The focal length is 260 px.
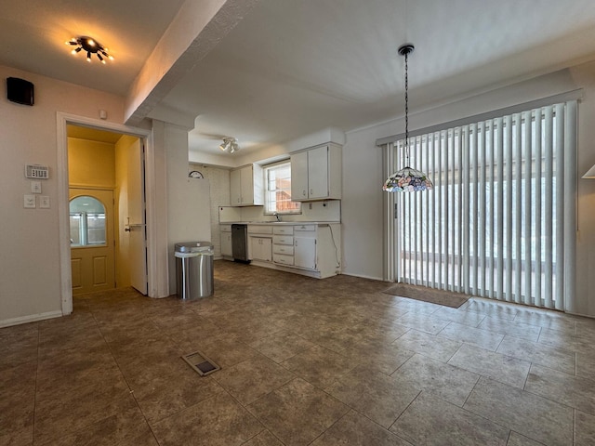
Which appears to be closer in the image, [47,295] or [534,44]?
[534,44]

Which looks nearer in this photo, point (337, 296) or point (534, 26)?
point (534, 26)

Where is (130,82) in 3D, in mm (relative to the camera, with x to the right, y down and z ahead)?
(-1854, -1565, 2902)

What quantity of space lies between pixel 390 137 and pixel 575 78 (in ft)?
6.39

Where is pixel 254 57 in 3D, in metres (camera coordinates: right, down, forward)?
(-0.40, -1.55, 2.44)

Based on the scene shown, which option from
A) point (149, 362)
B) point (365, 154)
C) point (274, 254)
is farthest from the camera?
point (274, 254)

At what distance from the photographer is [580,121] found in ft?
8.66

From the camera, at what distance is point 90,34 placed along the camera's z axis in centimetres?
214

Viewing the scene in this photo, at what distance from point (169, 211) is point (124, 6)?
228cm

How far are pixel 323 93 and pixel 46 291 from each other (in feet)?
12.5

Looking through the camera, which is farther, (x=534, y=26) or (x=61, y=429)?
(x=534, y=26)

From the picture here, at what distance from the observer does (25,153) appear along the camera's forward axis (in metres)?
2.68

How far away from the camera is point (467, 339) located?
86.1 inches

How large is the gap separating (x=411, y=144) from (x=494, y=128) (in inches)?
39.2

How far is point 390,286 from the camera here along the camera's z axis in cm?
386

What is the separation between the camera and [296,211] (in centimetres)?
567

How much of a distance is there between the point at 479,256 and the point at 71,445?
396cm

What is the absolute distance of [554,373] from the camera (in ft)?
5.56

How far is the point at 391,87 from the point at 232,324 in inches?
126

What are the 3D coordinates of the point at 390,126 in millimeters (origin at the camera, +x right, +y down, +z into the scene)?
(1470, -1514, 4109)

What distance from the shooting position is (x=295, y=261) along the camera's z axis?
15.8ft

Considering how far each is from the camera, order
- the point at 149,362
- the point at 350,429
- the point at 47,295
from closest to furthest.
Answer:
the point at 350,429
the point at 149,362
the point at 47,295

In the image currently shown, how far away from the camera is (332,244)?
4.72 metres
